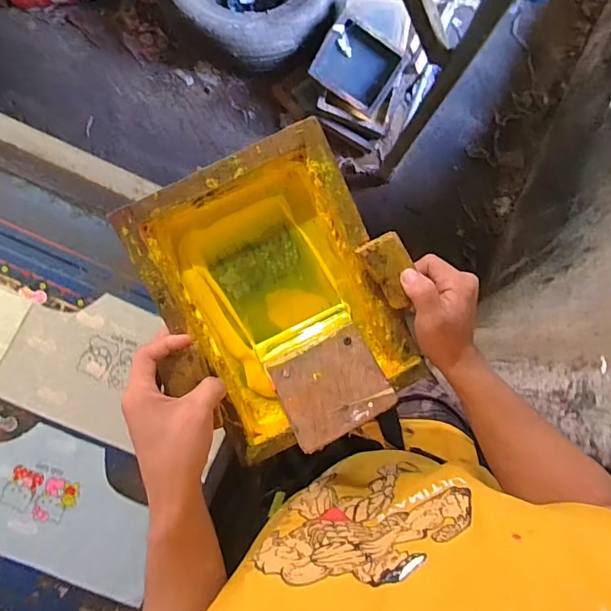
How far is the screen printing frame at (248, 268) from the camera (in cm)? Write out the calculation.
Edge pixels: (206, 167), (339, 439)
Actual size ≈ 29.0 cm
Size in the image = √((339 - 206)² + (439 - 167)²) = 303 px
Focal length ≈ 460 px
Distance = focal length × actual size / size in the image = 460 × 29.0 / 303 = 44.0 cm
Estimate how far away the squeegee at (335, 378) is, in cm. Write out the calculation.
Edge pixels: (296, 324), (354, 429)
Actual size ≈ 11.7 cm
Size in the image = √((354 - 296)² + (429 - 324)²) = 120 px
Distance = focal length × actual size / size in the image = 460 × 11.7 / 120 = 44.9 cm
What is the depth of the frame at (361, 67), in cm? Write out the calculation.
Edge pixels: (323, 42), (391, 87)
Actual size ≈ 24.8 cm
Size in the image = √((391 - 323)² + (87 - 42)²) = 82 px
Distance = focal length × actual size / size in the image = 460 × 24.8 / 82 = 139.1 cm
